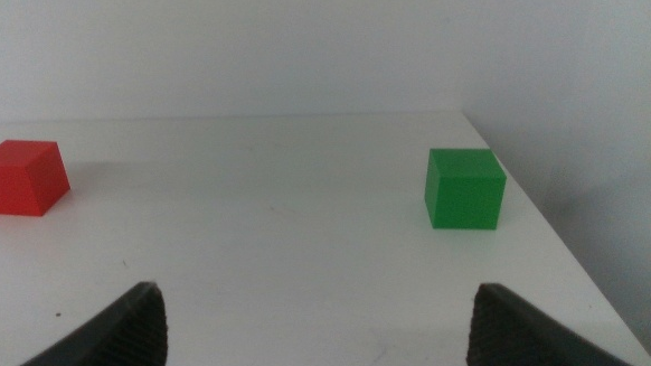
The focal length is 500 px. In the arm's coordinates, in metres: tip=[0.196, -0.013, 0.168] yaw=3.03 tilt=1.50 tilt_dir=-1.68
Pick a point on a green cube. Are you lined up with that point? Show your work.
Green cube: pixel (464, 189)
Spot straight below the gripper: below the picture
Error right in the picture ≈ 0.123 m
Error up in the picture ≈ 0.270 m
Picture right, in the arm's axes = (cos(yaw), sin(yaw)) = (cos(3.03), sin(3.03)) = (-0.994, 0.111)
Picture up, in the arm's axes = (-sin(yaw), cos(yaw)) = (-0.111, -0.994)
Move = error right * picture right + error up * picture up = 0.123 * (-0.994, 0.111) + 0.270 * (-0.111, -0.994) = (-0.152, -0.255) m
Goal = tip + move = (0.196, -0.013) + (-0.152, -0.255) = (0.044, -0.268) m
Distance to move = sqrt((-0.152)^2 + (-0.255)^2) = 0.297 m
Lined up (within 0.02 m)? 0.297 >= 0.02, so no
